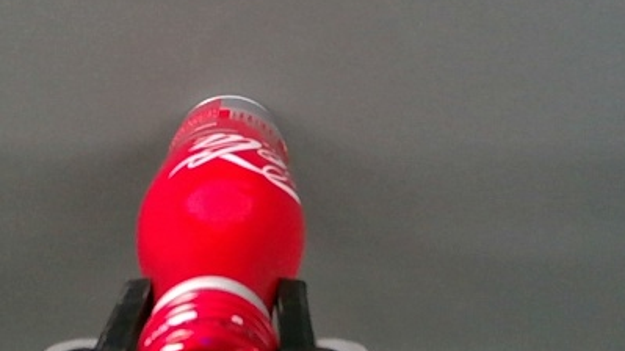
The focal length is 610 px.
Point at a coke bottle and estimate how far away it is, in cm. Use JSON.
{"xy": [223, 221], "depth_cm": 16.0}
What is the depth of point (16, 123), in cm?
28.5
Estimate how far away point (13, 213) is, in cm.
29.3
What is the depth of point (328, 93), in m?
0.286
